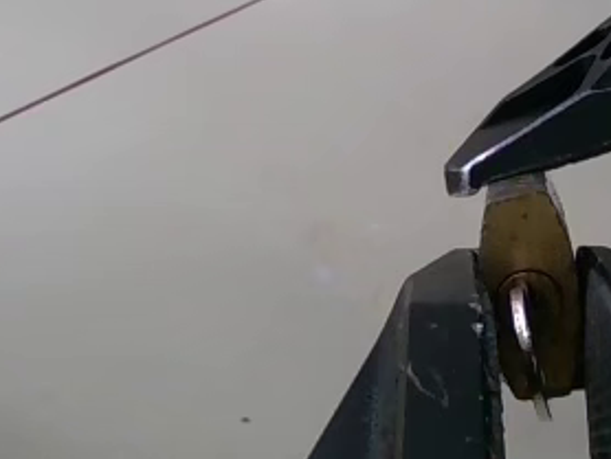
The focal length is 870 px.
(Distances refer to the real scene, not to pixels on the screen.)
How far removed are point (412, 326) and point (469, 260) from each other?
0.055 ft

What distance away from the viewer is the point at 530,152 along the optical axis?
102 millimetres

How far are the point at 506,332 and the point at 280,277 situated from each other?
0.155 meters

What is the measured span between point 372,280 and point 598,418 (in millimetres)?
174

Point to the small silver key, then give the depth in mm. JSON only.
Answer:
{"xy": [528, 337], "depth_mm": 90}

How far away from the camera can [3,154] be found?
243mm

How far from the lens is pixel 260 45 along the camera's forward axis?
0.337 metres

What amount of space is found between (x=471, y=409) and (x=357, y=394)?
0.039ft

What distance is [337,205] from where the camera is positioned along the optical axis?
0.278 m

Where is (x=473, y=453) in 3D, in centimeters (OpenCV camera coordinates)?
(1.3, 1.7, 6.4)

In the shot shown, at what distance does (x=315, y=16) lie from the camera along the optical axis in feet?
1.221

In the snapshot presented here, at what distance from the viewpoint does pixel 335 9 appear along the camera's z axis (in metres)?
0.382

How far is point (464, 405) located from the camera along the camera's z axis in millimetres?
68

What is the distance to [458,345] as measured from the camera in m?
0.075

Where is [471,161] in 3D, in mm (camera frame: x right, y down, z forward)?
(20, -8, 102)
